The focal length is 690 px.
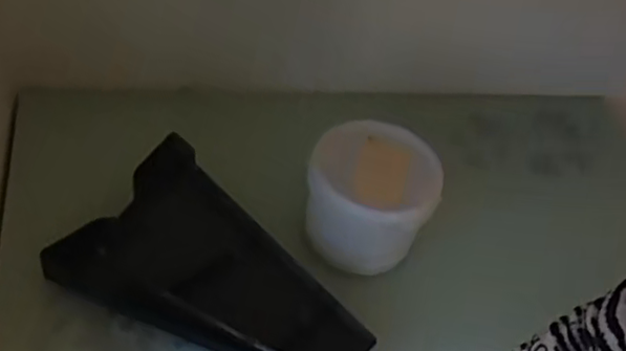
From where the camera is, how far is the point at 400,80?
124.7 centimetres

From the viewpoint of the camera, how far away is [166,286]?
90.0cm

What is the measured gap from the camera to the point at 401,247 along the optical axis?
3.431 ft

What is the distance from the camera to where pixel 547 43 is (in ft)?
3.90

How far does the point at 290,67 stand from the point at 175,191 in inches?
13.97

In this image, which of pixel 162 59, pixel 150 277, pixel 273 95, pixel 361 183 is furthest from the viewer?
pixel 273 95

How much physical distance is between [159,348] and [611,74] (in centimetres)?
101.4

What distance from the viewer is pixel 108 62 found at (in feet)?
3.98

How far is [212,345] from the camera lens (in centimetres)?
92.9

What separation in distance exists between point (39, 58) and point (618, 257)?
1.32 m

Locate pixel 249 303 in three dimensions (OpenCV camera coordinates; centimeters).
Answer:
(-8.5, 17.2, 93.0)

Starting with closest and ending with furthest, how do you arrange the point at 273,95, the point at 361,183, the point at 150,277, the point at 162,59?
1. the point at 150,277
2. the point at 361,183
3. the point at 162,59
4. the point at 273,95

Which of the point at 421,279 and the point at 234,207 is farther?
the point at 421,279

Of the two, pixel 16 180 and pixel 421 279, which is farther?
pixel 421 279

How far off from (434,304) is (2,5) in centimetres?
97.1

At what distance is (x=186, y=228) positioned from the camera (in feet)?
3.19

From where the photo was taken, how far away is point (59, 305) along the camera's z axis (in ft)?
3.14

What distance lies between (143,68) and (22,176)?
282 mm

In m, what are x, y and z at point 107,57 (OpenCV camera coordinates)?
(-0.346, -0.200, 1.201)

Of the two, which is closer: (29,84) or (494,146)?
(29,84)

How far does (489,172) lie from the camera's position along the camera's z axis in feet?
4.65

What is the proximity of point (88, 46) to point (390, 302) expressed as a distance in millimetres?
729

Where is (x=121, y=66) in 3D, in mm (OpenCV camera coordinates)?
(-329, -187, 1220)
